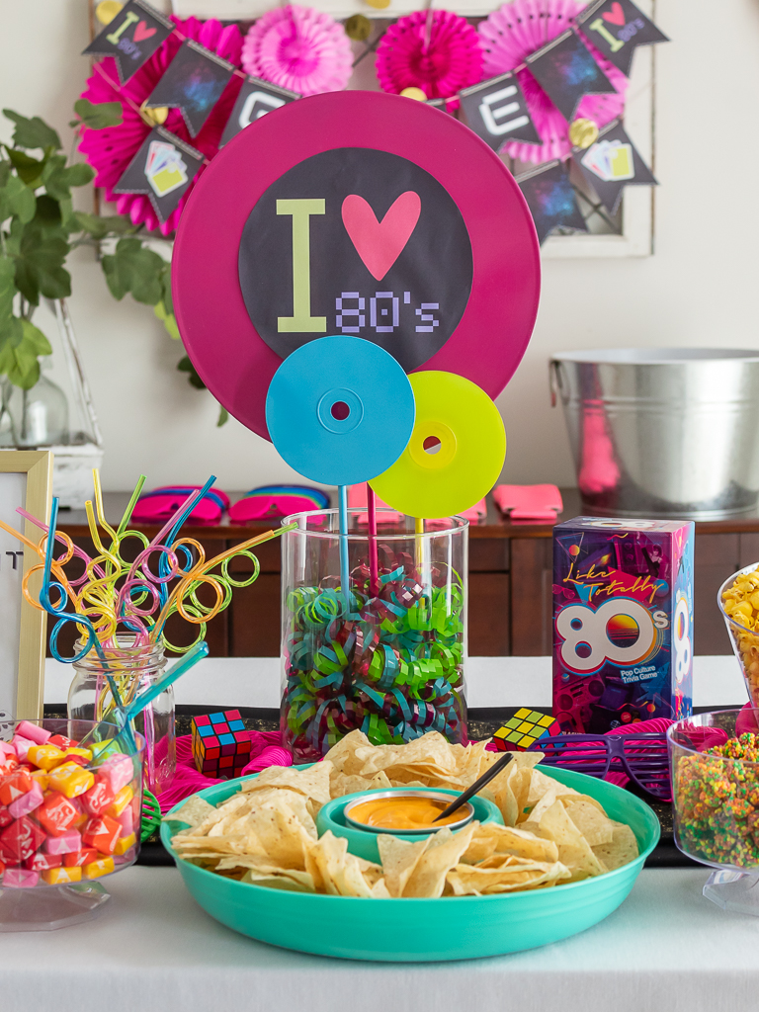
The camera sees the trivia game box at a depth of 1.3 m.
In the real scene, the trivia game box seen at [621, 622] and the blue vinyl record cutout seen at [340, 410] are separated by 0.3 m, point to point.
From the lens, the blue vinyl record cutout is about 1.3 m away.
